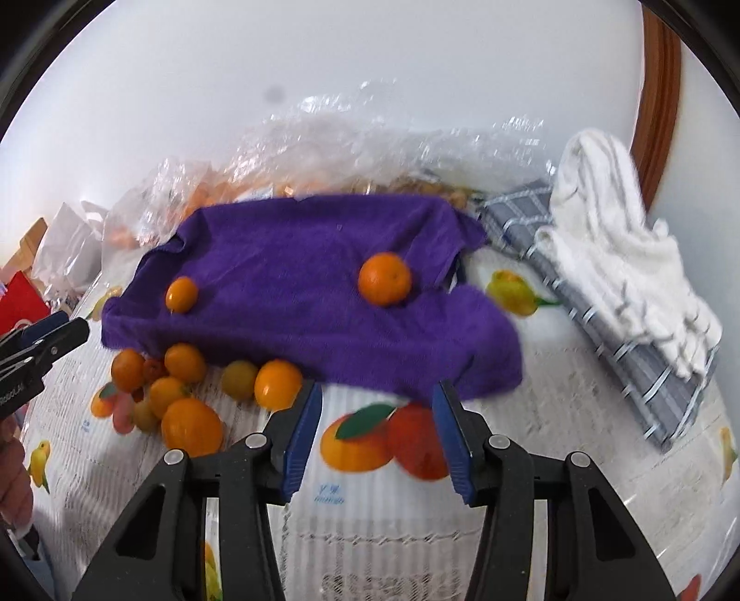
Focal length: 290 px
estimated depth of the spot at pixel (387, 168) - 30.3 cm
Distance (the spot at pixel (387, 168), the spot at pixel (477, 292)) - 20.1 cm
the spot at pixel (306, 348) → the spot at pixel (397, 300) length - 8.1 cm
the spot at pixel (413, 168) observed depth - 28.0 cm
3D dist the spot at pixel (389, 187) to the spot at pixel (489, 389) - 24.5 cm
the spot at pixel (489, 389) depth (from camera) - 17.5 cm
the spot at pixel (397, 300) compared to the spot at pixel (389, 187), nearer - the spot at pixel (397, 300)
